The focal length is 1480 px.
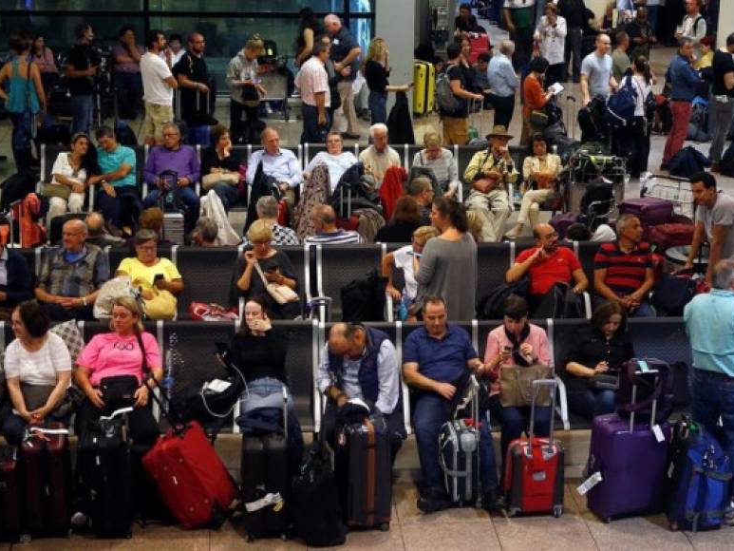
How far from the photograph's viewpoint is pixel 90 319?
33.5 ft

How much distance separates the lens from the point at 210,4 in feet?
67.2

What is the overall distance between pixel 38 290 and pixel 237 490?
262cm

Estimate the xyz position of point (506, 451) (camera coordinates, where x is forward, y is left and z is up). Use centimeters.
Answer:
(865, -82, -103)

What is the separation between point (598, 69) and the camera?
17.4 metres

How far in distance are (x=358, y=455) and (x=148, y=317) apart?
7.79 ft

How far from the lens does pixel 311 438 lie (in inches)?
360

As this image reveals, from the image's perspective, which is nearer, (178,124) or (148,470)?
(148,470)

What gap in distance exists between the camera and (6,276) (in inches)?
405

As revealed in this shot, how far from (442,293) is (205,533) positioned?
2.41 m

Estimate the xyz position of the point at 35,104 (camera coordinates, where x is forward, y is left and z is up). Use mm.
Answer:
(16175, 3628, 1876)

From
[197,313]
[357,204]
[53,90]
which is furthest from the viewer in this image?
[53,90]

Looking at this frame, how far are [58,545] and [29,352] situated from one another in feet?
3.93

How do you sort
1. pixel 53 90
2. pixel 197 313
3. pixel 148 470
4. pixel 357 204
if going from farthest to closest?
pixel 53 90
pixel 357 204
pixel 197 313
pixel 148 470

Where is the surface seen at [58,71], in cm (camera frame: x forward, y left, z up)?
(1847, 386, 255)

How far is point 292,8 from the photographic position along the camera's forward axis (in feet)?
66.6

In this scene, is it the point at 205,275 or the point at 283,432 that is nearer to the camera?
the point at 283,432

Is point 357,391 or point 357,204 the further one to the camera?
point 357,204

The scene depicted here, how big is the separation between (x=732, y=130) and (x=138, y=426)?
39.7 feet

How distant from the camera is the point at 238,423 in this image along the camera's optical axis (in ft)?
27.5

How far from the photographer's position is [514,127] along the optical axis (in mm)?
19679

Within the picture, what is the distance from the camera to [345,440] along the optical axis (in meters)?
8.22

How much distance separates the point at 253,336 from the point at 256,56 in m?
8.95
